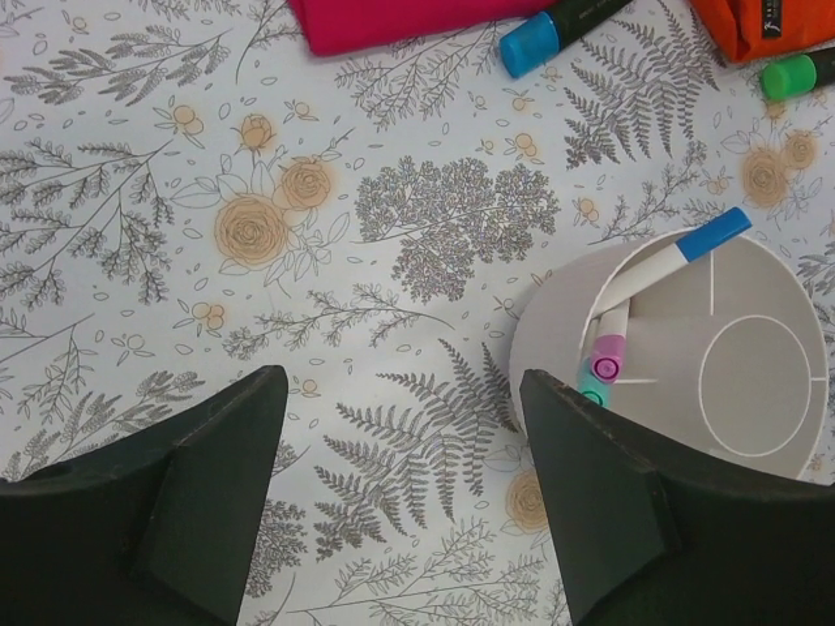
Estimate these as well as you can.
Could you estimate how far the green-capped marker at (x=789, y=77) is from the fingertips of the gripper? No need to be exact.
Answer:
~16 in
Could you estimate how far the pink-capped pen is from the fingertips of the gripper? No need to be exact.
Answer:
~4 in
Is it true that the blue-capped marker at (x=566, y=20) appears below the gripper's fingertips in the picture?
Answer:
no
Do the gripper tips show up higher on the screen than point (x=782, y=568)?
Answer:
yes
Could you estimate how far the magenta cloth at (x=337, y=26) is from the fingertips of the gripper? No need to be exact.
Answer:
~9 in
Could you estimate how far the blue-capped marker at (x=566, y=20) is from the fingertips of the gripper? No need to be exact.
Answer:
~11 in
